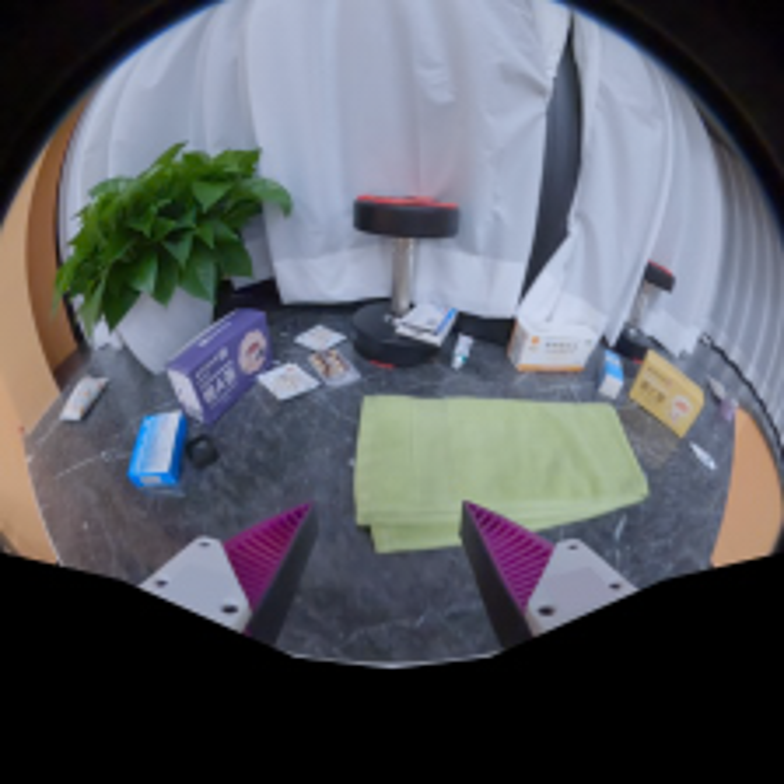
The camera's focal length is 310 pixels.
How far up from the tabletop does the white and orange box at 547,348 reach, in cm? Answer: 8
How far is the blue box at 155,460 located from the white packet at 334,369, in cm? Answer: 31
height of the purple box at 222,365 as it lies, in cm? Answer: 10
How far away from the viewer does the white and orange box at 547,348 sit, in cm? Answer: 50
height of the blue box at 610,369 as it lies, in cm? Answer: 4
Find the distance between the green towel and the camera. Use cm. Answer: 34
